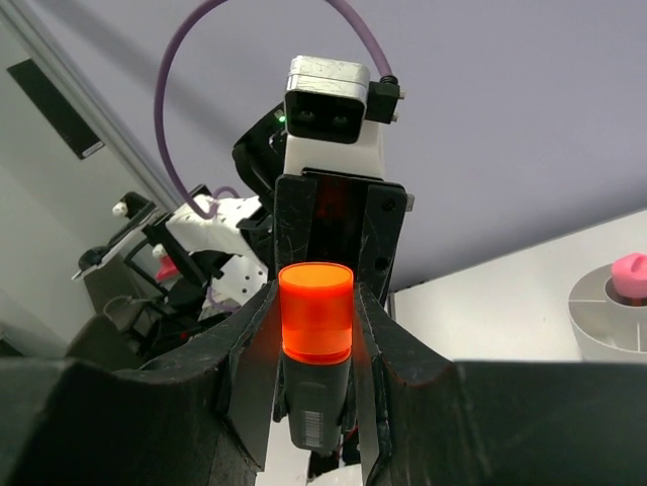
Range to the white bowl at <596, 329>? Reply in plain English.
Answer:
It's roughly 48.6 cm from the lens.
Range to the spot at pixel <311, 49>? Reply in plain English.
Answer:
It's roughly 62.6 cm from the lens.
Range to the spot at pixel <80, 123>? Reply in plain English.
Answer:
It's roughly 81.6 cm from the lens.
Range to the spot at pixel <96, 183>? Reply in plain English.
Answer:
It's roughly 243.0 cm from the lens.
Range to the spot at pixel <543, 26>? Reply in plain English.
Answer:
It's roughly 59.3 cm from the lens.
